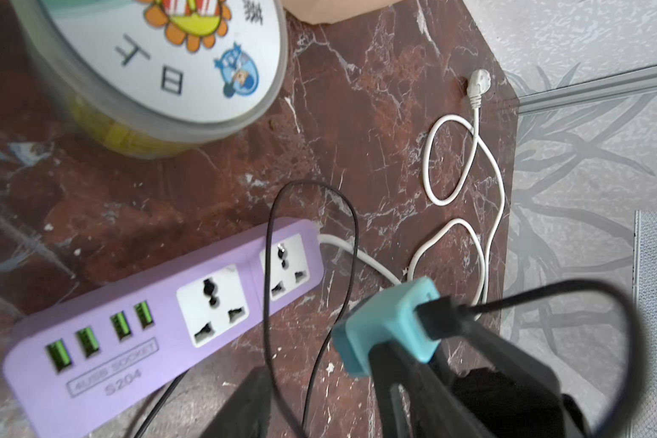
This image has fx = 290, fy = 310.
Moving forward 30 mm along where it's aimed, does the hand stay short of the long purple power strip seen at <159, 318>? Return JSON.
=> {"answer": true}
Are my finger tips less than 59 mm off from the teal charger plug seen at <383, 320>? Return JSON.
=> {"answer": true}
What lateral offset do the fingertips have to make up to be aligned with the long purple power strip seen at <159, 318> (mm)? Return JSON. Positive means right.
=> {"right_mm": -89}
